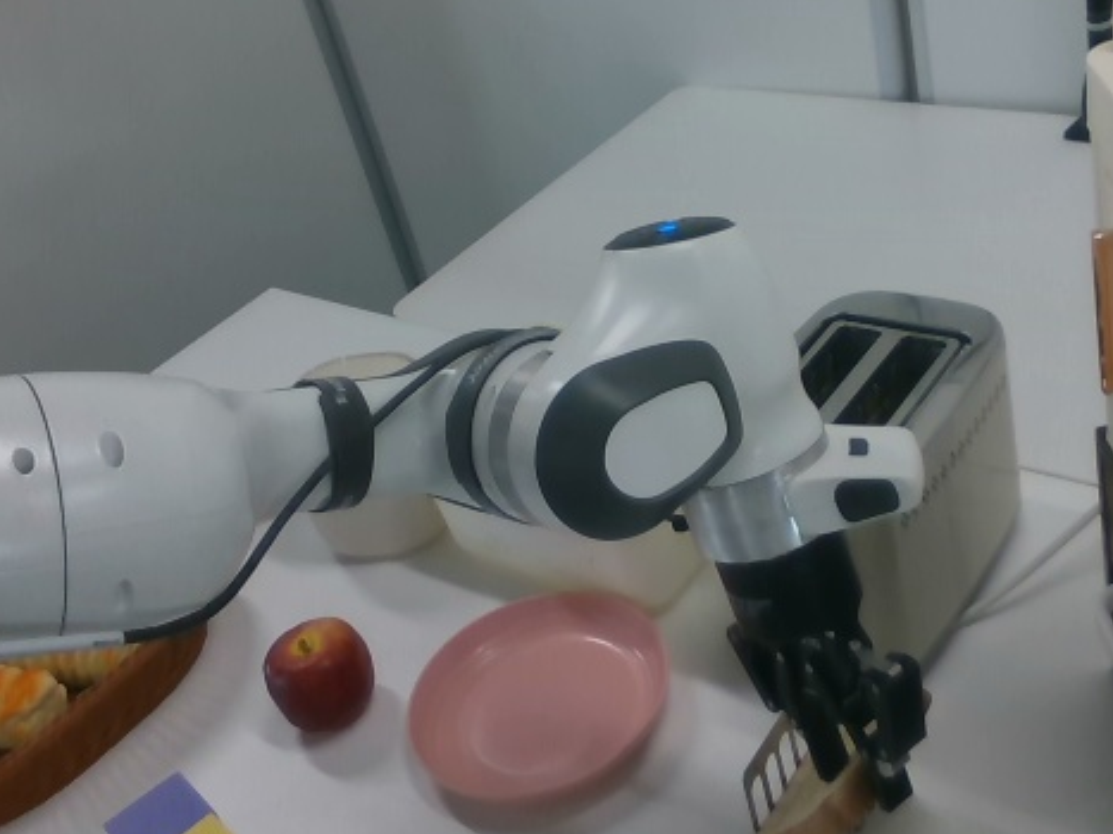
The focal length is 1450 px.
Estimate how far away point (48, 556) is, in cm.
52.6
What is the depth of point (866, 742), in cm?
79.9
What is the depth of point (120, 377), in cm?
57.6
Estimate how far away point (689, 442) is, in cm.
68.6
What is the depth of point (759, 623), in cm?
78.0
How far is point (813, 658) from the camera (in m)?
0.80
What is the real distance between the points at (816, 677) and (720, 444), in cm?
17.3
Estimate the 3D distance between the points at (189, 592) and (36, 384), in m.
0.10
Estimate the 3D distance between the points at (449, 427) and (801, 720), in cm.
28.7
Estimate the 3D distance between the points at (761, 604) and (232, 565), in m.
0.30
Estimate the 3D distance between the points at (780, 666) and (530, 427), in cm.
24.2
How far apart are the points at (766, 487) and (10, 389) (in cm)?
36.3
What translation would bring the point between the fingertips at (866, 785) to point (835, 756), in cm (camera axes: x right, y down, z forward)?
-1.5, -1.1, 1.9
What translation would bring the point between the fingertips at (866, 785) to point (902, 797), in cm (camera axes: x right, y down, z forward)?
1.4, -0.4, -3.6
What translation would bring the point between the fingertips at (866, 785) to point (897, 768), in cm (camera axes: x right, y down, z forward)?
1.1, -2.1, -3.8
